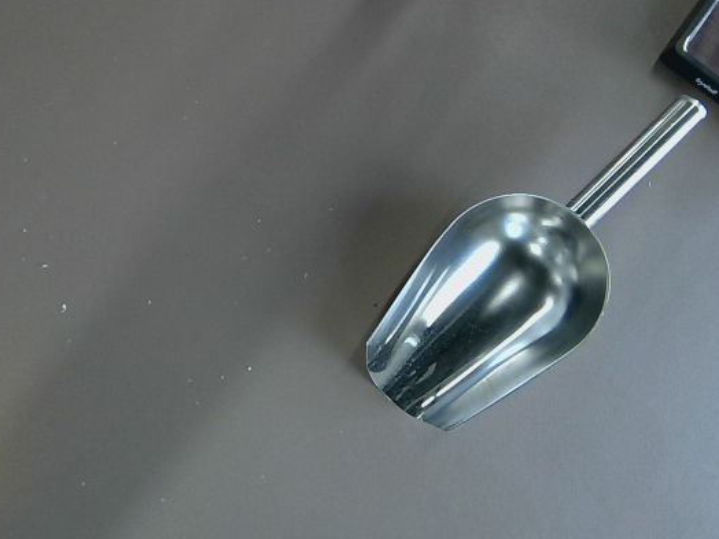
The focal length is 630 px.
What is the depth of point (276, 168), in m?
0.388
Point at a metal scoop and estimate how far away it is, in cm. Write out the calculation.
Location: (489, 306)
Edges: (395, 403), (697, 101)
Span in the image = sqrt((697 - 395)**2 + (403 - 101)**2) = 427 px
True span ~ 23.8 cm
Depth = focal length * true span / span in the image = 630 * 23.8 / 427 = 35.1 cm
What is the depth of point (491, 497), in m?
0.371
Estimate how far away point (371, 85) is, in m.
0.399
